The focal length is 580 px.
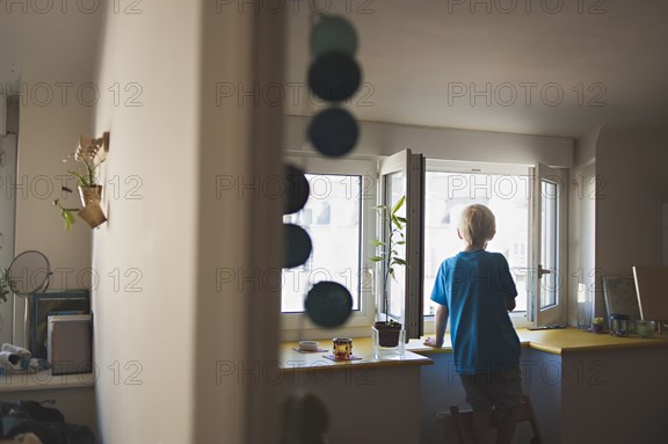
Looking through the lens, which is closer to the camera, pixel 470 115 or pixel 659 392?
pixel 470 115

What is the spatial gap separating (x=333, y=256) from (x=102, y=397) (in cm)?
124

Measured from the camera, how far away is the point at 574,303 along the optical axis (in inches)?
67.3

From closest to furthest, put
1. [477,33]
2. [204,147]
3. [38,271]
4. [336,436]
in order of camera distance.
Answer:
[204,147], [477,33], [336,436], [38,271]

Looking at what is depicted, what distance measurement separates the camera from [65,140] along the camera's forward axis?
233 cm

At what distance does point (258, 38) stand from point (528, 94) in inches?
35.6

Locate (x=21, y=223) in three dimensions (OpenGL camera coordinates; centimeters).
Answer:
(-122, 0, -227)

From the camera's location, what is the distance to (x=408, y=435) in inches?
61.3

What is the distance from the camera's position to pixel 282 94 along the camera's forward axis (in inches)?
15.7

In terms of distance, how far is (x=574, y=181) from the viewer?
1.67 metres

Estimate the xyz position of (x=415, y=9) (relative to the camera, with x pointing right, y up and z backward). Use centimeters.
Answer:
(15, 38, -105)

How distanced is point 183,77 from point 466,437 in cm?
143

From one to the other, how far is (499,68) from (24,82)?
194 cm

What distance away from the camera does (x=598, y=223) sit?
1.51m

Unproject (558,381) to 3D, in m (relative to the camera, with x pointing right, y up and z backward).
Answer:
(0.69, -0.49, -1.81)

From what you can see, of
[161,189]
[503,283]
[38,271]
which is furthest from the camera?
[38,271]

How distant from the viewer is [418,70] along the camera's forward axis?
1.20 meters

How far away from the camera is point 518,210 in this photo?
6.11ft

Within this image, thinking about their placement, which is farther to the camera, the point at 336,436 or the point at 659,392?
the point at 659,392

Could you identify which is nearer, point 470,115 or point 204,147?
point 204,147

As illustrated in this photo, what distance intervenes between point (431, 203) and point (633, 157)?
2.24 feet

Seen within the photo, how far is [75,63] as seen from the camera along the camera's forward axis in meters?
2.26

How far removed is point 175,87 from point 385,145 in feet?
2.07
